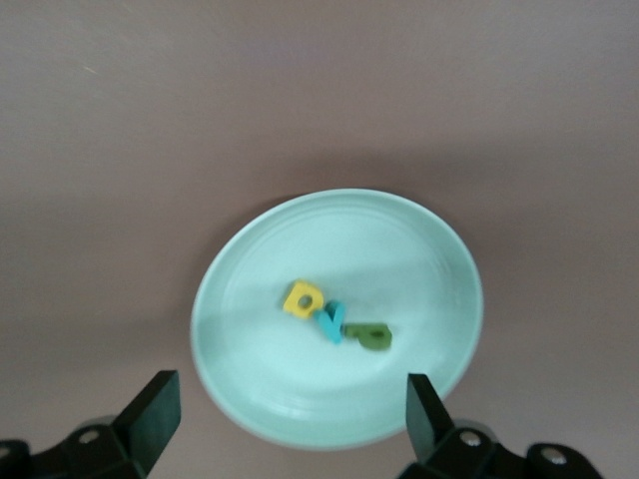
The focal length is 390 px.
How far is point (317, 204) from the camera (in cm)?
24.6
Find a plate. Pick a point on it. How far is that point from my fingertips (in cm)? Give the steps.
Where the fingertips would meet: pixel (296, 381), depth ≈ 16.4 cm
Plate: pixel (380, 254), depth ≈ 27.1 cm
Ahead = object depth − fingertip depth = 27.1 − 16.4 = 10.7 cm
Right of the fingertips ≈ 5.2 cm
Down from the fingertips ≈ -5.0 cm
Straight-line distance = √(ahead² + right² + down²) = √(10.7² + 5.2² + (-5.0)²) = 12.9 cm
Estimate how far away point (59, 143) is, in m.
0.229
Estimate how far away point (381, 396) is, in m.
0.308
